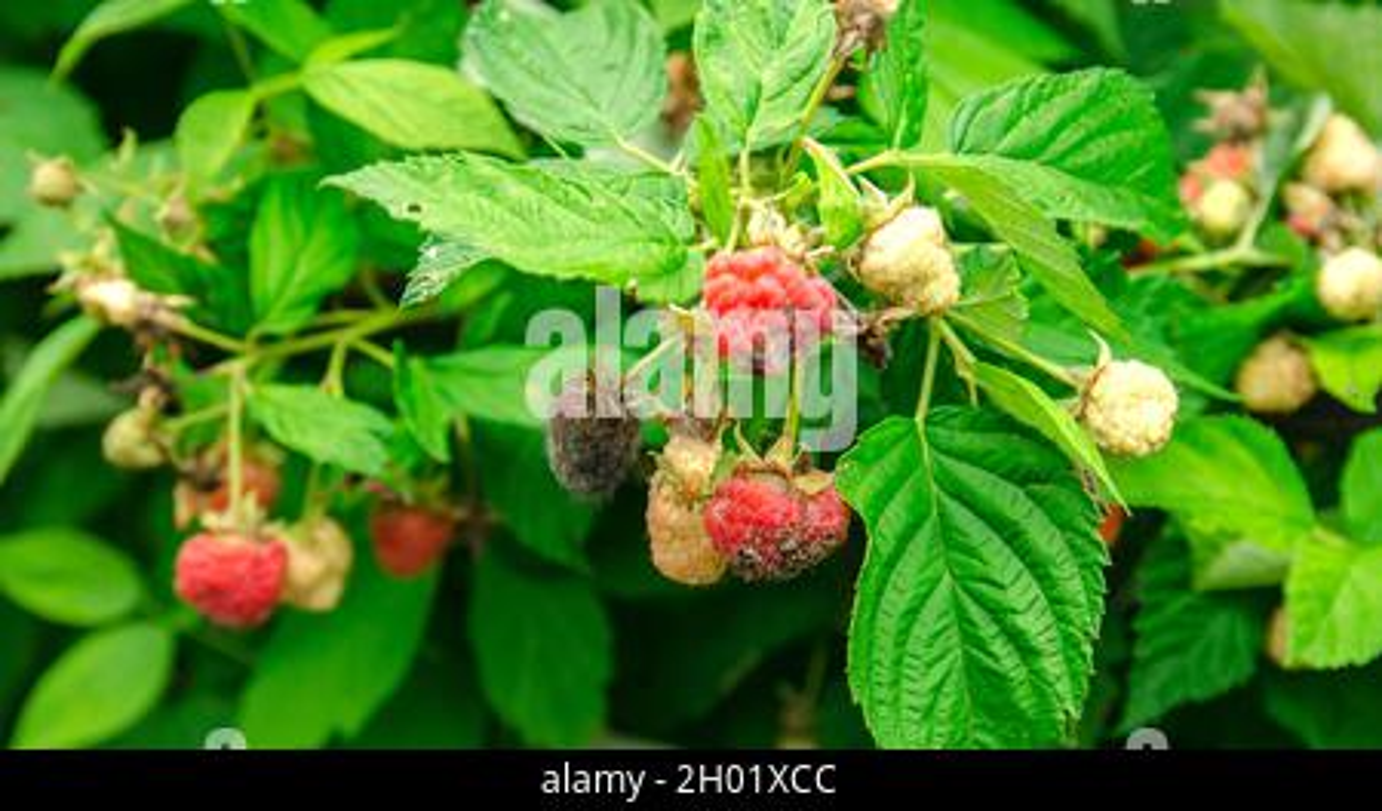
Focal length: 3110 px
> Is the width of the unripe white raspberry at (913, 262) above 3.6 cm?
no
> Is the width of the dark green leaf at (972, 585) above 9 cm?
no
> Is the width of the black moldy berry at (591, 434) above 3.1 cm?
no
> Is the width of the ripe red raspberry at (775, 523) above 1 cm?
yes
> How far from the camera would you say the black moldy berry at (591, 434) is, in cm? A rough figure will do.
48
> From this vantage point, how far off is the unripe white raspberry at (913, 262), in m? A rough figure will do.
0.46
